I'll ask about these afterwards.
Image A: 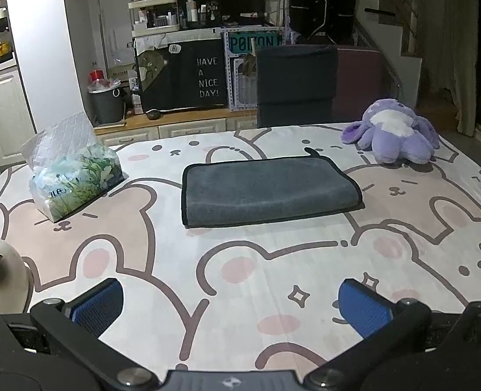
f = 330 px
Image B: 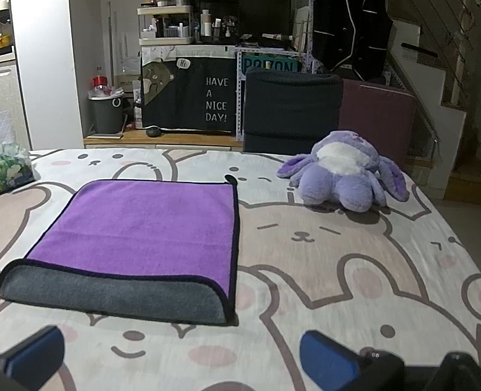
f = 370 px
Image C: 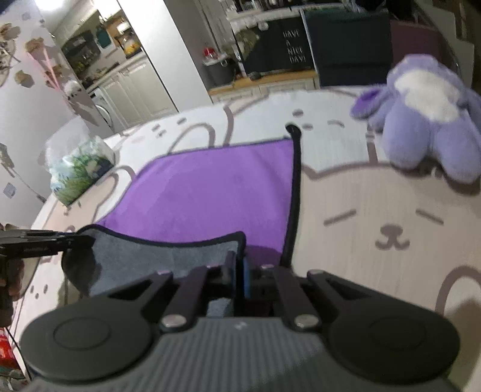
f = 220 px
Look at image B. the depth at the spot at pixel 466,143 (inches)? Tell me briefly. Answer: 102.2 inches or so.
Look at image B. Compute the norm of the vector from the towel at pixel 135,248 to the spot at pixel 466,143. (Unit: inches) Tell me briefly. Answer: 117.3 inches or so.
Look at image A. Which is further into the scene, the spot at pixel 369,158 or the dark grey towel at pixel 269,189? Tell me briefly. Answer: Farther: the spot at pixel 369,158
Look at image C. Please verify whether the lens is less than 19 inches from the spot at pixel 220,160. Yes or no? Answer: yes
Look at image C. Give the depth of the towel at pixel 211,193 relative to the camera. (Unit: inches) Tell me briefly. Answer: The towel at pixel 211,193 sits about 10.9 inches away.
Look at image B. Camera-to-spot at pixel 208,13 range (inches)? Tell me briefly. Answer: 80.8 inches or so.
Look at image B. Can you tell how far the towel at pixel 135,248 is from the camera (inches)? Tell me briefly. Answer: 19.0 inches from the camera.
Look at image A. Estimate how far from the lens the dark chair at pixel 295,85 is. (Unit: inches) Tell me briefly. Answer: Approximately 53.0 inches.
